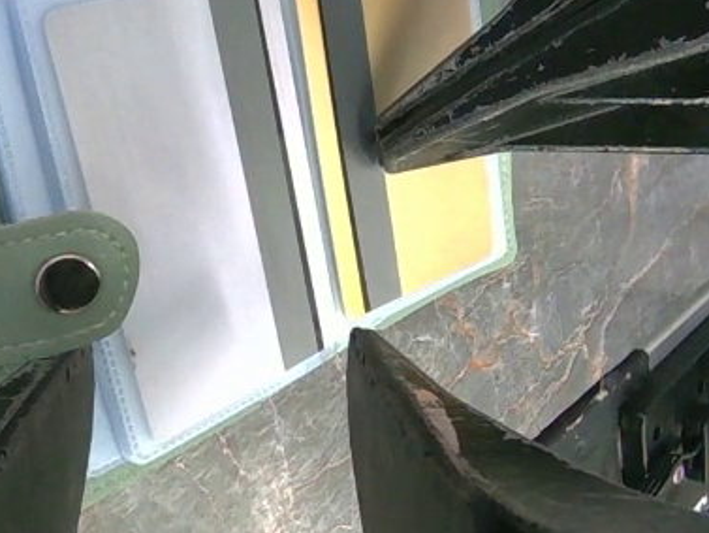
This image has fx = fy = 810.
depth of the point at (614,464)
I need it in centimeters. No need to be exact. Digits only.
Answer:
34
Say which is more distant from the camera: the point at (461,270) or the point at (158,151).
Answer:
point at (461,270)
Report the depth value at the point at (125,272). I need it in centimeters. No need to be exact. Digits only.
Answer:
12
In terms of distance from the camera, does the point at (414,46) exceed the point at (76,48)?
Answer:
Yep.
